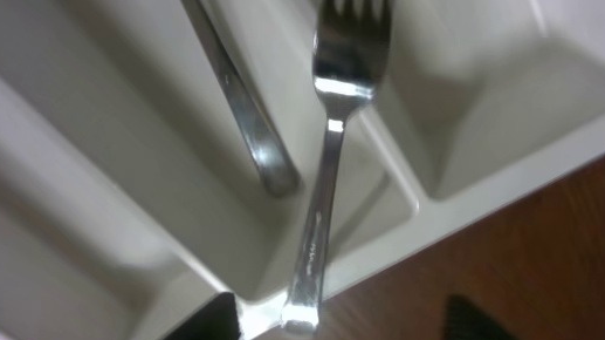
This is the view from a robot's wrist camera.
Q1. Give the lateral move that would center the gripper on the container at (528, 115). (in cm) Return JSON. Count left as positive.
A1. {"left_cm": -8.6}

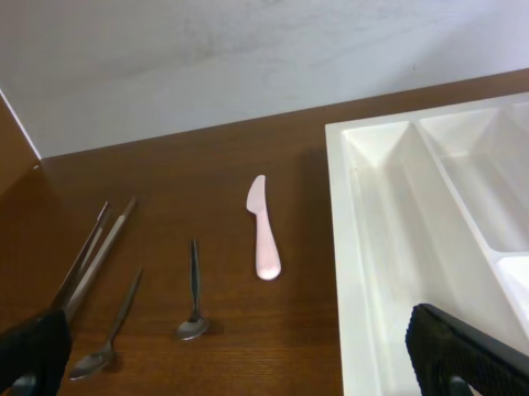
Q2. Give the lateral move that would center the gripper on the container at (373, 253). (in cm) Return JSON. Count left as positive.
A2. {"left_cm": -11.2}

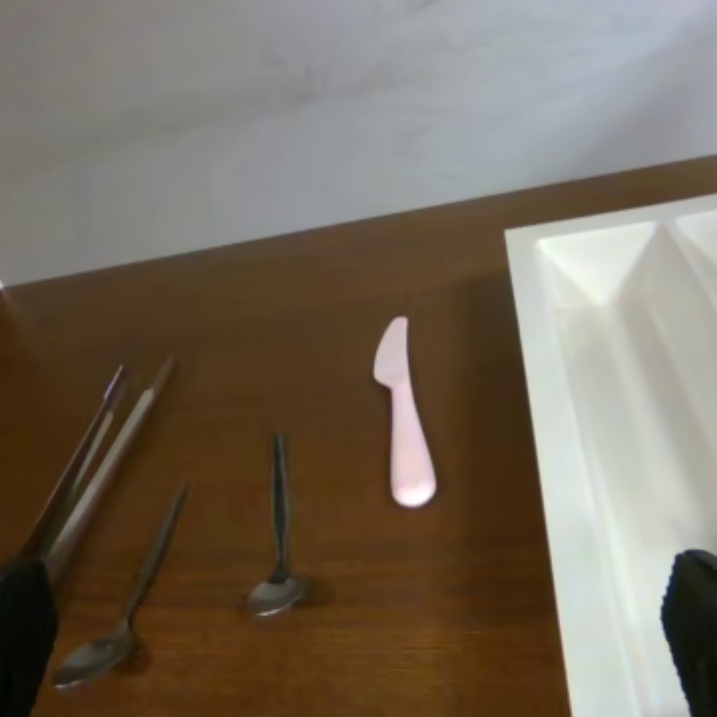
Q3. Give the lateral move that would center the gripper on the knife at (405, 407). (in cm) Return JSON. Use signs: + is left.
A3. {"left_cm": -2.3}

